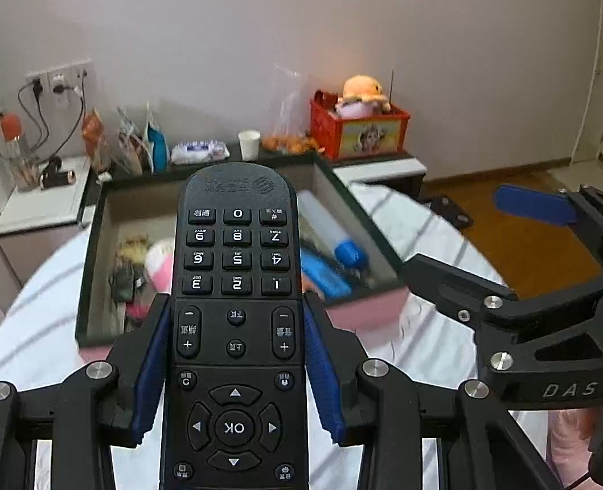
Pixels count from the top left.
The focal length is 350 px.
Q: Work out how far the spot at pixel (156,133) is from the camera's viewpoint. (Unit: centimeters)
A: The depth is 96.1 centimeters.
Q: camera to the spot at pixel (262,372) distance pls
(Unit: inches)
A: Roughly 3.9 inches from the viewpoint.
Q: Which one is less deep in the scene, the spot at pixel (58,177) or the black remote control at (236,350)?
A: The black remote control at (236,350), I think.
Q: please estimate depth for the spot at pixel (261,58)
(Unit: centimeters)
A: Somewhere near 106.0 centimeters.
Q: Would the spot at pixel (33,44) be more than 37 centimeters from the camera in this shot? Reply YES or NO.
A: YES
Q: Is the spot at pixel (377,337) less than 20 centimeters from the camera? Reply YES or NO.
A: NO
